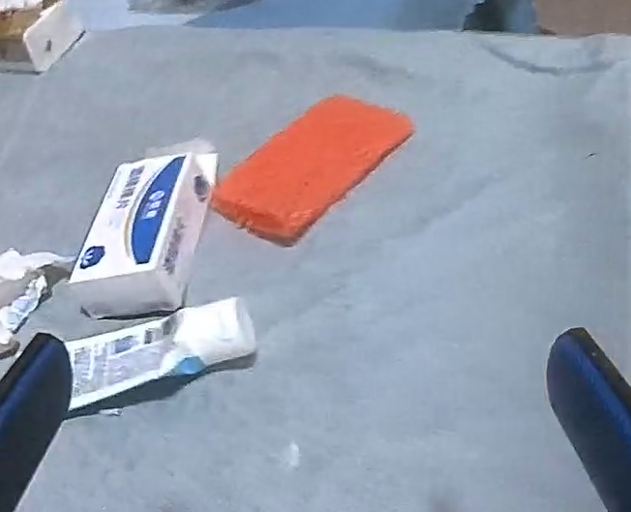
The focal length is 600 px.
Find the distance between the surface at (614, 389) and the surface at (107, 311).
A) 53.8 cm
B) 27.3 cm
B
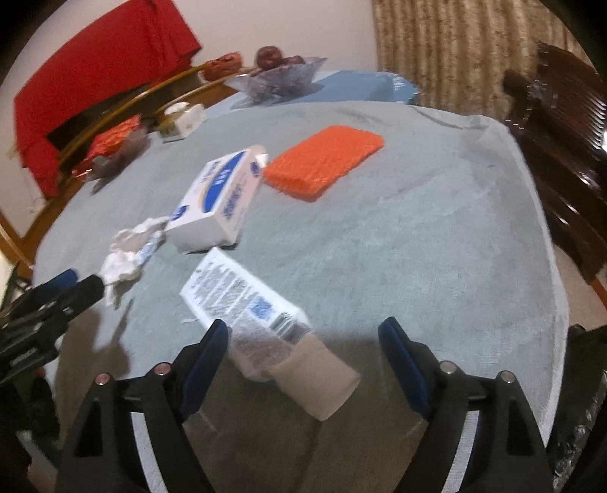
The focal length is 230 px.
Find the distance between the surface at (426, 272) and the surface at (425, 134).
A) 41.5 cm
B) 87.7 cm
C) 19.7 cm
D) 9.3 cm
C
